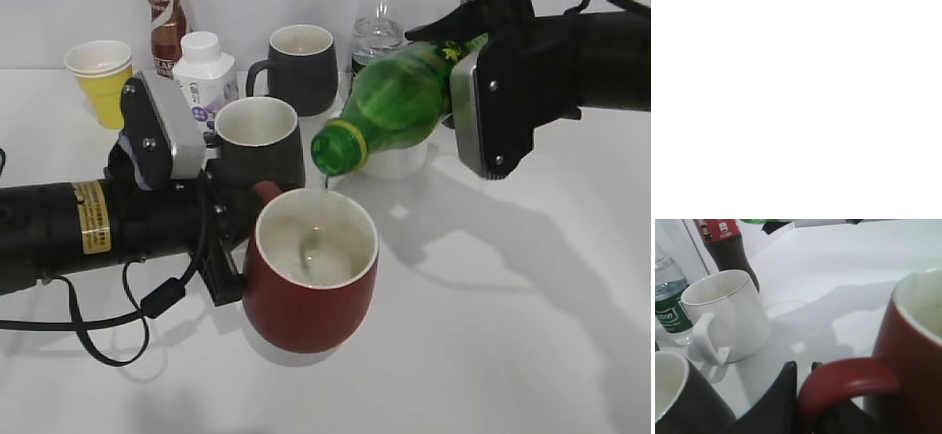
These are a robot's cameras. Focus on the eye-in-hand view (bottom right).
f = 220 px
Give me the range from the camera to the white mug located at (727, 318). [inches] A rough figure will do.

Around 9 inches.

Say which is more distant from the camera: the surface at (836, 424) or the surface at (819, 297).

The surface at (819, 297).

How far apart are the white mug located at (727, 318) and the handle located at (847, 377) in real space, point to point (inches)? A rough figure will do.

Around 8 inches.

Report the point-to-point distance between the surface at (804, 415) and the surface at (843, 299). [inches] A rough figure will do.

Around 11 inches.

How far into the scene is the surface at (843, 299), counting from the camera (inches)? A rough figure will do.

Around 13 inches.

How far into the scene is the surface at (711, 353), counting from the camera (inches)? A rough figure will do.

Around 9 inches.

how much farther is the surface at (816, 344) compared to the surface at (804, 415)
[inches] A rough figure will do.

Around 8 inches.

